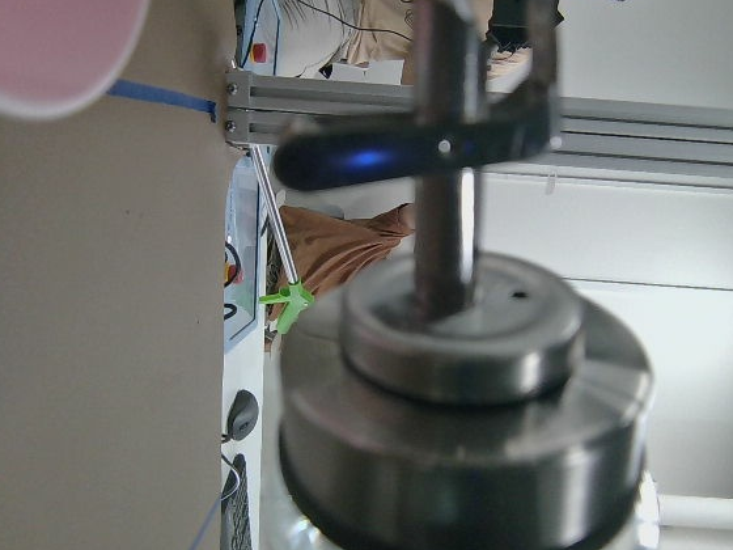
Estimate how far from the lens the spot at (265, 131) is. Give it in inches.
Approximately 21.6 in.
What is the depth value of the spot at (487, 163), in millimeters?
The camera is 153 mm from the spot at (487, 163).
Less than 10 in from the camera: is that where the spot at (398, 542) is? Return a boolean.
True
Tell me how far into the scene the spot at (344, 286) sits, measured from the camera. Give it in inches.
The spot at (344, 286) sits about 7.1 in away.
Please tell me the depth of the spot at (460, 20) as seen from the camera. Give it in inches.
About 5.6 in from the camera.
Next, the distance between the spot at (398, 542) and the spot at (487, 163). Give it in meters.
I'd say 0.093 m.
